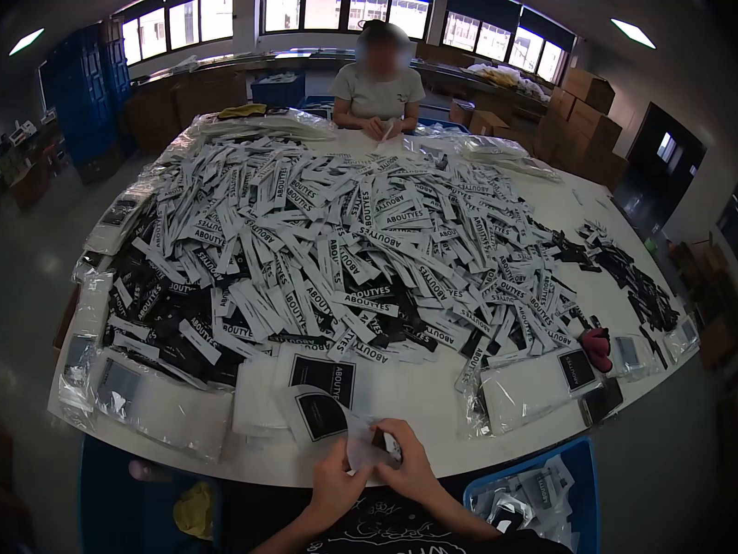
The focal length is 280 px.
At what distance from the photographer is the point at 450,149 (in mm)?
1063

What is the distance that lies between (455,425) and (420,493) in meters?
0.16

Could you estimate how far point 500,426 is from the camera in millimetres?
401

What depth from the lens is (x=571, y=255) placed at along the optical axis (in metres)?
0.74

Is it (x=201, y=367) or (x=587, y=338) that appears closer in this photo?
(x=201, y=367)

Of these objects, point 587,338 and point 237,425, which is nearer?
point 237,425

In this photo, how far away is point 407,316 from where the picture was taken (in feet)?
1.71

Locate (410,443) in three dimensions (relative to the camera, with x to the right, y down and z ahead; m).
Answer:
(0.056, 0.218, 0.324)

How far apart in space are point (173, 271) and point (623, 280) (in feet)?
4.49

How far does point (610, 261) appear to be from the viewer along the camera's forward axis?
0.75 meters

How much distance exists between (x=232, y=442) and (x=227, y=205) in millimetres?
459

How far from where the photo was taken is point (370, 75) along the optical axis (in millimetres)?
1003

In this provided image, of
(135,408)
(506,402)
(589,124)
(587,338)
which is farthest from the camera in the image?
(589,124)

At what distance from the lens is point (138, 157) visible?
6.215ft

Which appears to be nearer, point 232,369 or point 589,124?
point 232,369

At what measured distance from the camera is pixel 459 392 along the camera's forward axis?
46.4 cm

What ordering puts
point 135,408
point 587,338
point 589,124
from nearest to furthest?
1. point 135,408
2. point 587,338
3. point 589,124

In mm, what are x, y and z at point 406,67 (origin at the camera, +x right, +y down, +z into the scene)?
(171, -911, 982)

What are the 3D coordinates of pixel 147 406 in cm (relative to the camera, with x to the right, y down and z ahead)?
(-35.4, 21.0, 31.4)

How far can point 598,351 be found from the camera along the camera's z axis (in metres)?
0.46

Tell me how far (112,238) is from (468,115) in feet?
11.38

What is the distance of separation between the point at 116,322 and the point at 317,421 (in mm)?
448

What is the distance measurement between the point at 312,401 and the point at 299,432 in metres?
0.06
